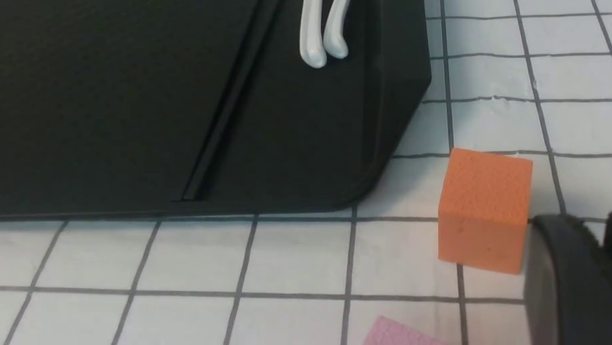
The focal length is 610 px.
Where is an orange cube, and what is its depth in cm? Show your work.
Location: (484, 204)
Edge pixels: (475, 266), (493, 154)
Size in pixels = sqrt((493 - 475)**2 + (266 - 154)**2) = 113 px
True size ~ 4.5 cm
Depth = focal length * true size / size in pixels = 610 * 4.5 / 113 = 24.3 cm
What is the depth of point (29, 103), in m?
0.344
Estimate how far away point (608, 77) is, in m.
0.313
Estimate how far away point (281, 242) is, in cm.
26.4
